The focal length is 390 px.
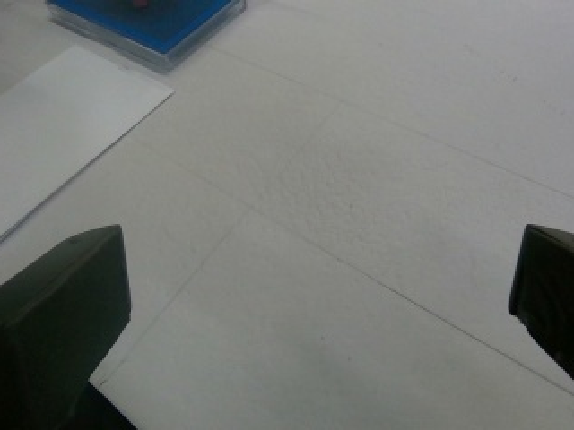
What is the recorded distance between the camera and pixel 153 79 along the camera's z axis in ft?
0.862

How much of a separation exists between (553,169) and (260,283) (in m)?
0.165

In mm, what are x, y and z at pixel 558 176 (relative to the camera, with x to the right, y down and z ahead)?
(142, -20, 204)

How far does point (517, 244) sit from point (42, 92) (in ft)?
1.001

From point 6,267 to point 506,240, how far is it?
9.78 inches

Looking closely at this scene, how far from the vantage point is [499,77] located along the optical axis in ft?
0.797

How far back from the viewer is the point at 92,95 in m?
0.259

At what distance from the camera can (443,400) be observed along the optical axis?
0.504 ft

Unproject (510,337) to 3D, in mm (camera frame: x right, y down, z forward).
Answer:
(94, 52, 164)

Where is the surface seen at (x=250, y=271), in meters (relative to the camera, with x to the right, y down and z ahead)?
(-0.018, 0.027, 0.187)

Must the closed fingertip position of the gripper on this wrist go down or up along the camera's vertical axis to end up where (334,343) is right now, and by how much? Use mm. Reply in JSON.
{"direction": "down", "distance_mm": 49}

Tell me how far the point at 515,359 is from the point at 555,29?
0.754 feet

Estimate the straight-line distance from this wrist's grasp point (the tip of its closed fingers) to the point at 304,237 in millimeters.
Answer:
82

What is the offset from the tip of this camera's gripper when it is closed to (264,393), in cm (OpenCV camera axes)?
(-1.7, 6.7, 4.7)

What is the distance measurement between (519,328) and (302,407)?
0.320 ft

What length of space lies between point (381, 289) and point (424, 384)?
4.2cm

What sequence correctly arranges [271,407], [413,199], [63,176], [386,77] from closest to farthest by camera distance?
1. [271,407]
2. [413,199]
3. [63,176]
4. [386,77]

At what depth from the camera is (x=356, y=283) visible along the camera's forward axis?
0.592ft

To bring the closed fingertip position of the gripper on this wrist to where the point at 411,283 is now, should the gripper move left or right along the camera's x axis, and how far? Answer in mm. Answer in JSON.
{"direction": "right", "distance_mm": 49}

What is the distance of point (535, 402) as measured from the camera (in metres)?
0.151

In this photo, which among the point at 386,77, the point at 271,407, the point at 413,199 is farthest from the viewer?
the point at 386,77

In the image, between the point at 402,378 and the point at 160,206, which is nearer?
the point at 402,378

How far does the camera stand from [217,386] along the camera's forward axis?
16.1cm

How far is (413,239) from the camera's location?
0.190 meters

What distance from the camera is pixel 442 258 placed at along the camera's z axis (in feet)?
0.604

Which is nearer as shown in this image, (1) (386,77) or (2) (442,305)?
(2) (442,305)

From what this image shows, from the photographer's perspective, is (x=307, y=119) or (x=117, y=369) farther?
(x=307, y=119)
